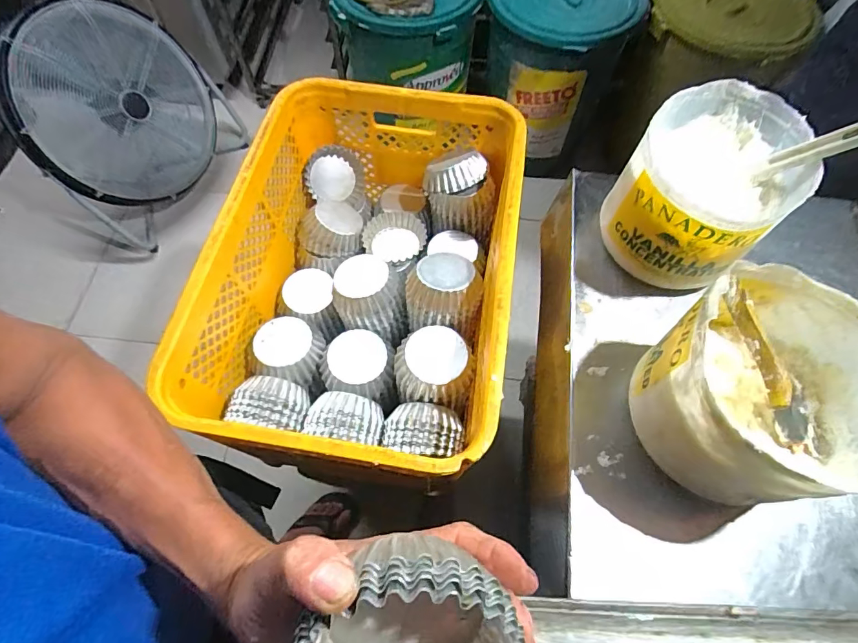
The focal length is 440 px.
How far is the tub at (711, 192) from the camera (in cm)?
48.9
